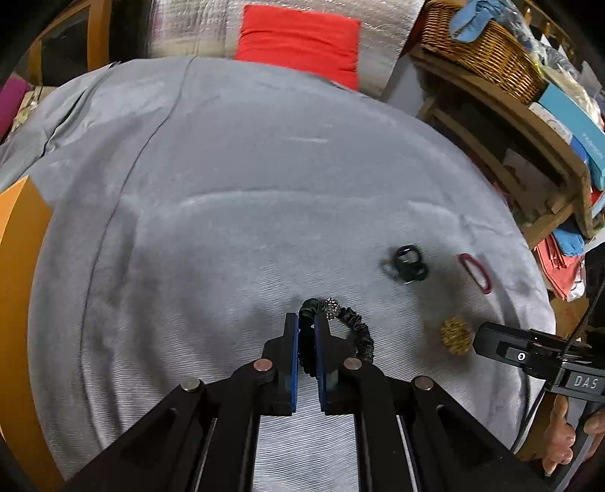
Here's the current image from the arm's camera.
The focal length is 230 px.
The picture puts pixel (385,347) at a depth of 14.8 cm.
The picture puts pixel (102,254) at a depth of 13.9 cm.
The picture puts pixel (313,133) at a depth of 29.4 cm.
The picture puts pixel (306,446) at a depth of 10.4 cm.
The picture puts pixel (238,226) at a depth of 18.1 cm.
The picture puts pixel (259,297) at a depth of 15.2 cm.
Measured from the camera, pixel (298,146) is 26.4 cm away.
